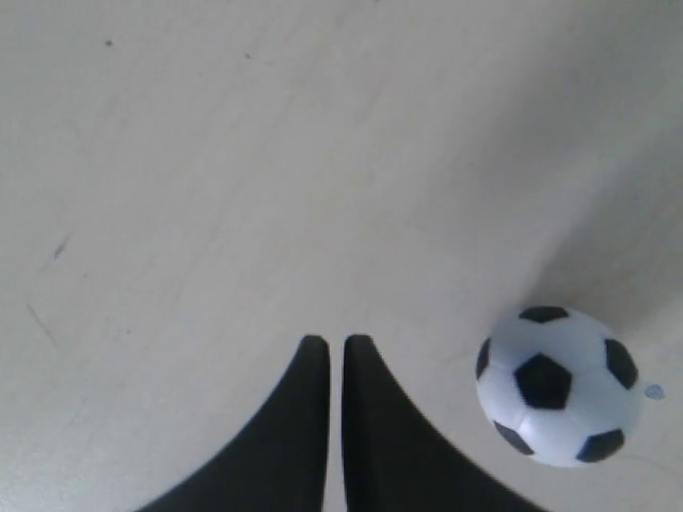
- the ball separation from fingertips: 4.6 centimetres
